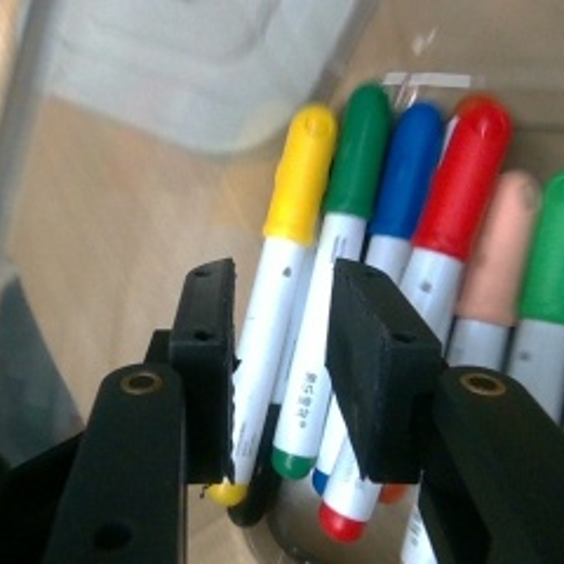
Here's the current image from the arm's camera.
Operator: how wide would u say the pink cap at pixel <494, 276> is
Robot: Maybe 1.5 cm.
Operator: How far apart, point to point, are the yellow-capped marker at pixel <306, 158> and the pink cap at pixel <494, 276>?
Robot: I get 6.9 cm.
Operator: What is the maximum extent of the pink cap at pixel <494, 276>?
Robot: Somewhere around 4.6 cm.
